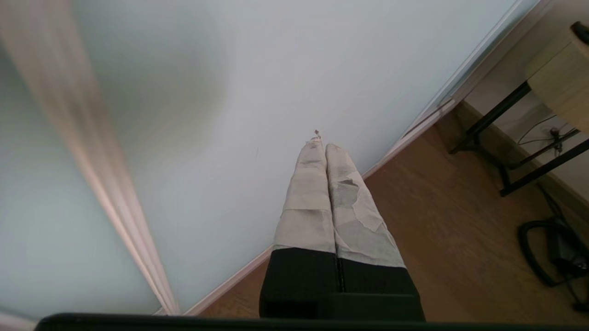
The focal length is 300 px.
please estimate depth for the point at x=248, y=294
A: 0.856 m
B: 1.757 m
C: 1.226 m
D: 0.597 m
A
For this image, determine the depth of the point at x=255, y=265.
A: 0.885 m
B: 1.649 m
A
Depth to the point at x=251, y=284, please.
A: 0.875 m
B: 1.660 m
C: 3.152 m
D: 0.461 m
A
Could you tell me how far apart the point at x=251, y=284 and the point at x=255, y=265 really are?
A: 0.056 m
B: 0.096 m
A
